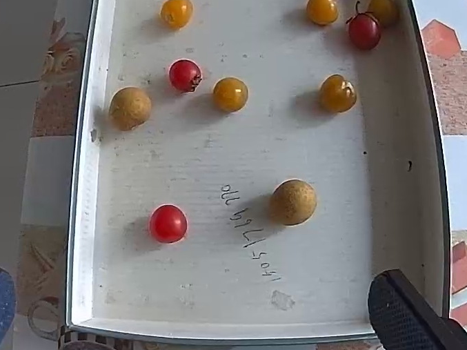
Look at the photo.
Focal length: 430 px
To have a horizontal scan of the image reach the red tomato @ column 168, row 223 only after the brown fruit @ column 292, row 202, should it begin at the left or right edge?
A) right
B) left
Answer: A)
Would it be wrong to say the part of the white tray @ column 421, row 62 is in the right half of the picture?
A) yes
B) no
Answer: B)
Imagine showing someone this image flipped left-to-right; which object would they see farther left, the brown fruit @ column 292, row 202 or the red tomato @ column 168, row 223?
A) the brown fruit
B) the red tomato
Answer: A)
